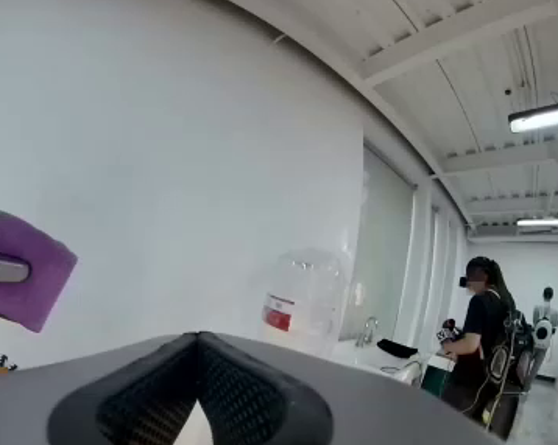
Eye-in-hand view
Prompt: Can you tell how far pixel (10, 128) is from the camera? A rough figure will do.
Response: 49 cm

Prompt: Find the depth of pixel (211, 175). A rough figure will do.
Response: 104 cm

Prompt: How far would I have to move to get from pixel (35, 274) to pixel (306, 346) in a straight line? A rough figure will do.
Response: 73 cm

